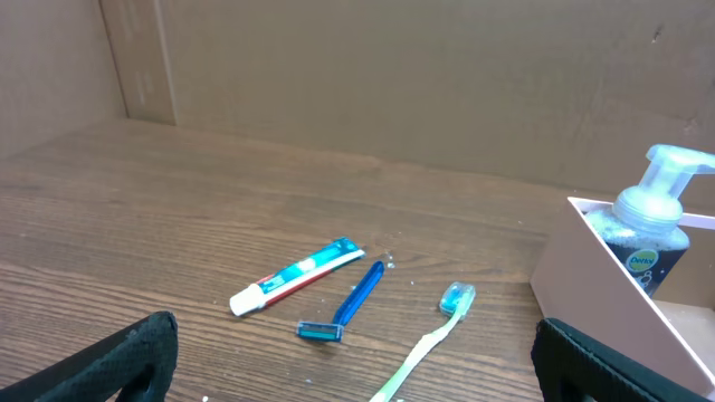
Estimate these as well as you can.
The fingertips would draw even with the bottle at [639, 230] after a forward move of 175 mm.
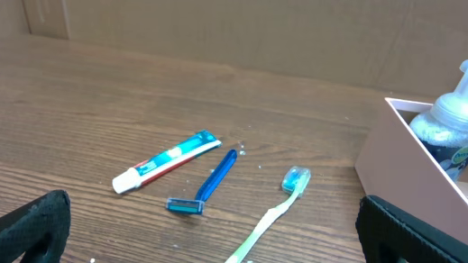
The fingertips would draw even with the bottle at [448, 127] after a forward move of 172 mm.
